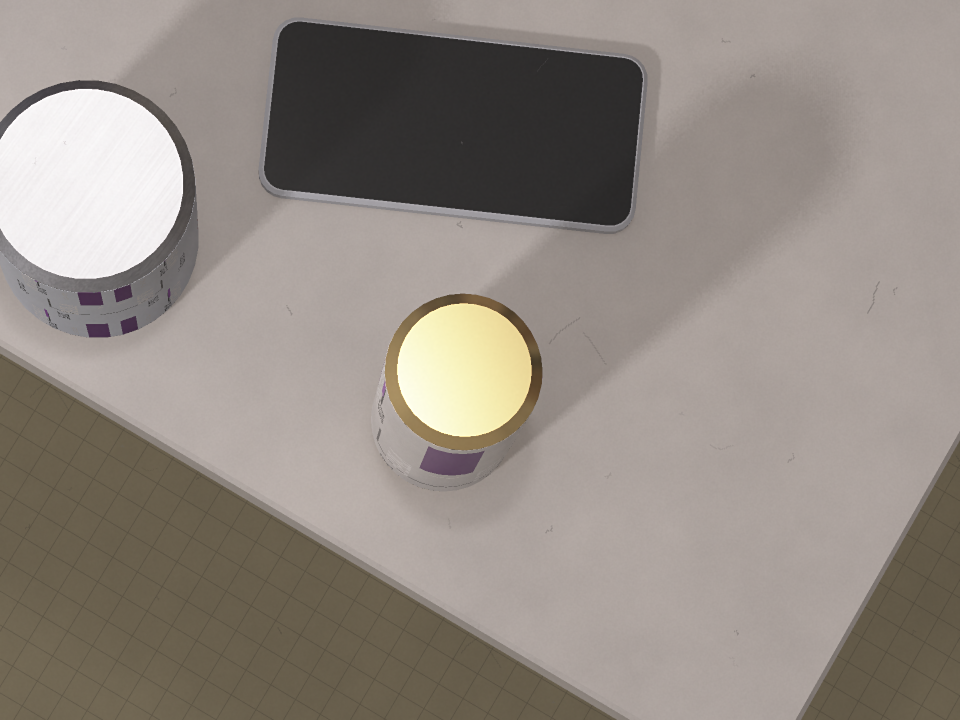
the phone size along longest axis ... 0.14 metres
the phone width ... 0.07 metres
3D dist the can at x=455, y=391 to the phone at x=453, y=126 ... 0.17 metres
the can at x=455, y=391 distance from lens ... 1.21 metres
